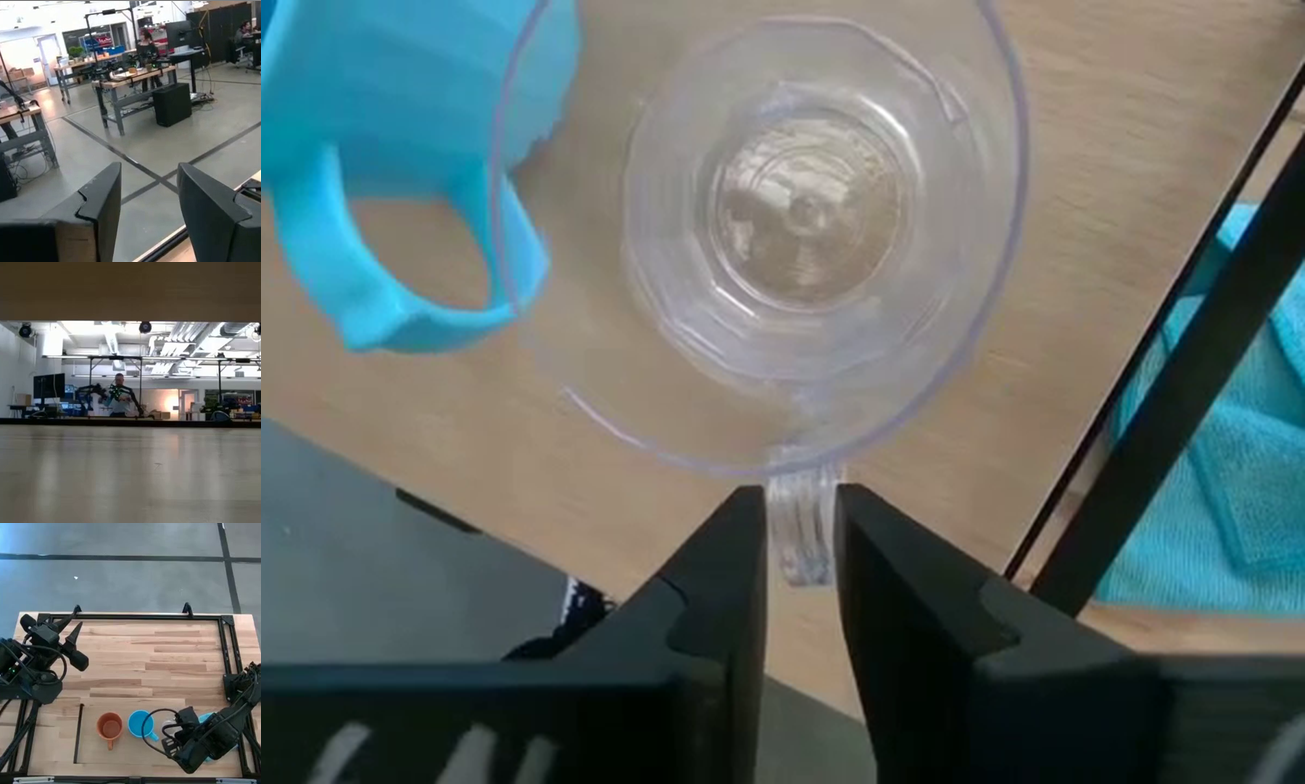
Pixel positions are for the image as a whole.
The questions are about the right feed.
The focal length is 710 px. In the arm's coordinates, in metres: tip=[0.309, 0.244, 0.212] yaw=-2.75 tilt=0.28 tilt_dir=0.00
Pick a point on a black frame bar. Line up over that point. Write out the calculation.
Black frame bar: pixel (1208, 373)
Where the gripper would land: (855, 403)
Error right in the picture ≈ 0.066 m
Error up in the picture ≈ 0.018 m
Picture right, in the arm's axes = (cos(yaw), sin(yaw)) = (cos(-2.75), sin(-2.75)) = (-0.924, -0.382)
Picture up, in the arm's axes = (-sin(yaw), cos(yaw)) = (0.382, -0.924)
Move = error right × picture right + error up × picture up = 0.066 × (-0.924, -0.382) + 0.018 × (0.382, -0.924) = (-0.054, -0.042) m
New position = tip + move = (0.309, 0.244) + (-0.054, -0.042) = (0.255, 0.202) m
Distance to move = √((-0.054)² + (-0.042)²) = 0.068 m
Already lined up (within 0.02 m)? 0.068 ≥ 0.02, so no
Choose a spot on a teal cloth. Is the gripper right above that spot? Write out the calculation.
Teal cloth: pixel (1290, 436)
Where the gripper would land: (855, 403)
Error right in the picture ≈ 0.154 m
Error up in the picture ≈ -0.035 m
Picture right, in the arm's axes = (cos(yaw), sin(yaw)) = (cos(-2.75), sin(-2.75)) = (-0.924, -0.382)
Picture up, in the arm's axes = (-sin(yaw), cos(yaw)) = (0.382, -0.924)
Move = error right × picture right + error up × picture up = 0.154 × (-0.924, -0.382) + (-0.035) × (0.382, -0.924) = (-0.156, -0.026) m
New position = tip + move = (0.309, 0.244) + (-0.156, -0.026) = (0.153, 0.218) m
Distance to move = √((-0.156)² + (-0.026)²) = 0.158 m
Lined up (within 0.02 m)? 0.158 ≥ 0.02, so no
